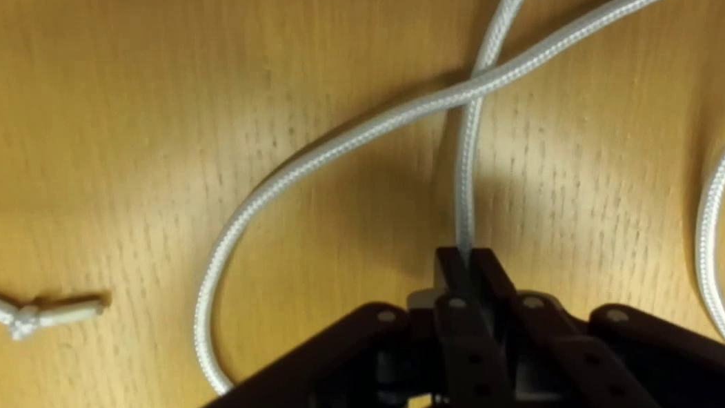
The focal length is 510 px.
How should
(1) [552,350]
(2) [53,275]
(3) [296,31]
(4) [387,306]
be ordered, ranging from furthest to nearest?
(2) [53,275] → (3) [296,31] → (4) [387,306] → (1) [552,350]

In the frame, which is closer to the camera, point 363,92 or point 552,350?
point 552,350

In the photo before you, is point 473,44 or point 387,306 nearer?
point 387,306

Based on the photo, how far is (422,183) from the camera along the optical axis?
0.579 feet

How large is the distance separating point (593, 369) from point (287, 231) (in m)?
0.114

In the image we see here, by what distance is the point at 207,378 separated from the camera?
7.75 inches

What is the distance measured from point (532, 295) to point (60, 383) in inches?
7.07

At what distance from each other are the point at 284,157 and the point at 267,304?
0.186 feet

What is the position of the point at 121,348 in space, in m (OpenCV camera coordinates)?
(-0.091, 0.055, 0.193)

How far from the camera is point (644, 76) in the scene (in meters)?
0.167

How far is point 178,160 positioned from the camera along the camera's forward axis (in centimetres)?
17.2

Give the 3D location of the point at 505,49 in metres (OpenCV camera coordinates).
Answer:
(0.046, -0.050, 0.164)

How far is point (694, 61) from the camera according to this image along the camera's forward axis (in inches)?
6.55

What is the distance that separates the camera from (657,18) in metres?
0.162

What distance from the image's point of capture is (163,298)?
0.187 meters

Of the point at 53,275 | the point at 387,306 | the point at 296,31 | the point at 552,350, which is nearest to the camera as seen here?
the point at 552,350

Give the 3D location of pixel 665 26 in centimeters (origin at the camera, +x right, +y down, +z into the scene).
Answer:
(9.8, -5.7, 16.3)

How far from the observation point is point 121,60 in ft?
0.531

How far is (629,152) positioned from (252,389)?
149mm

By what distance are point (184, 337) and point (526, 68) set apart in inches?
6.13

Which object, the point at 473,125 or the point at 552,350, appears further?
the point at 473,125

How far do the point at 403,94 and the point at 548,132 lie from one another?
52 mm

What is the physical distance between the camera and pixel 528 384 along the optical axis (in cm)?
12.1
